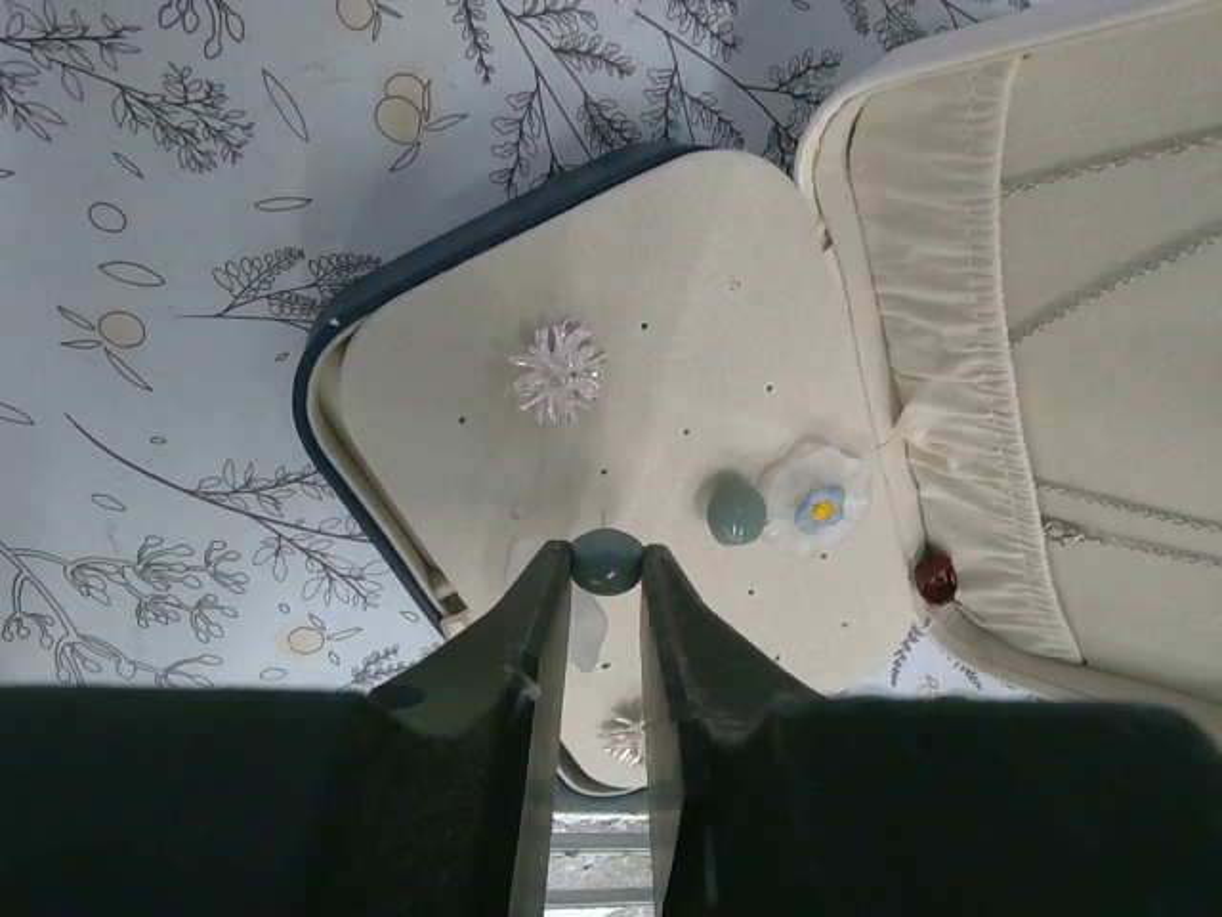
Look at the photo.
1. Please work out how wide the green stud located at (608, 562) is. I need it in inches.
0.5 inches
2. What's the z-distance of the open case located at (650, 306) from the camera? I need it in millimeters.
148 millimeters
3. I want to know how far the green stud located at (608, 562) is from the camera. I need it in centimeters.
13.8 centimeters
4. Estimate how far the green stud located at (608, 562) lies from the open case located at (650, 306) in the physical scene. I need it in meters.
0.051 meters
